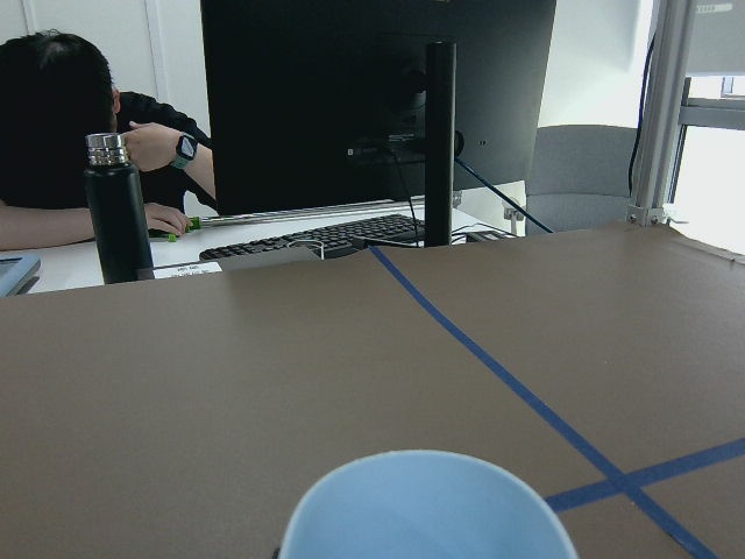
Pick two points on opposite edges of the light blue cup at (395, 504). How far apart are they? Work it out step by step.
Physical span ~ 7.6 cm
Endpoints: (298, 504), (546, 504)
Apparent span = 546 - 298 = 248 px
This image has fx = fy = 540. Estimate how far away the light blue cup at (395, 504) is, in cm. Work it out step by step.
Distance = focal length * physical span / apparent span = 540 * 7.6 / 248 = 16.5 cm
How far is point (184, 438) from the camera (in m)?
0.311
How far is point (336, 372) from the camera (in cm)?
37.9
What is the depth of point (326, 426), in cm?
32.0
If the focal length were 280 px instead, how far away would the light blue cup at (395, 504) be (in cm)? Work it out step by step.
Distance = focal length * physical span / apparent span = 280 * 7.6 / 248 = 8.6 cm
